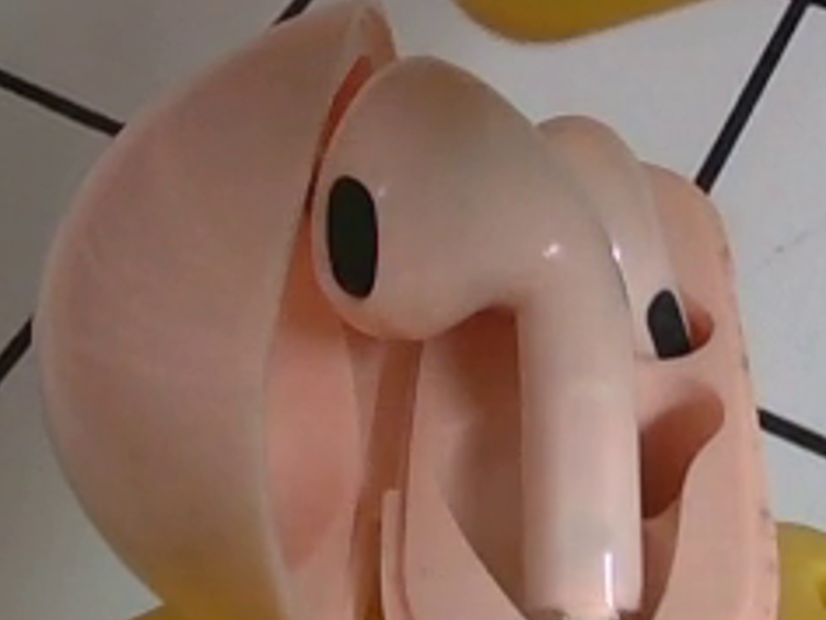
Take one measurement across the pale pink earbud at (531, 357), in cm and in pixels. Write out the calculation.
Physical span ≈ 2.7 cm
Opposite edges: (362, 90), (638, 525)
Span in the image = √((638 − 362)² + (525 − 90)²) = 515 px
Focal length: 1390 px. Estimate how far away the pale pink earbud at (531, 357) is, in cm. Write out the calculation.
Distance = focal length × physical span / span in the image = 1390 × 2.7 / 515 = 7.3 cm
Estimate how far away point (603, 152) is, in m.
0.088
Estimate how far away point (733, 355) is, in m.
0.084
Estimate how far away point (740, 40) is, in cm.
30.3
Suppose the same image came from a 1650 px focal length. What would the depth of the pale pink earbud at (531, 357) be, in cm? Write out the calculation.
Distance = focal length × physical span / span in the image = 1650 × 2.7 / 515 = 8.7 cm
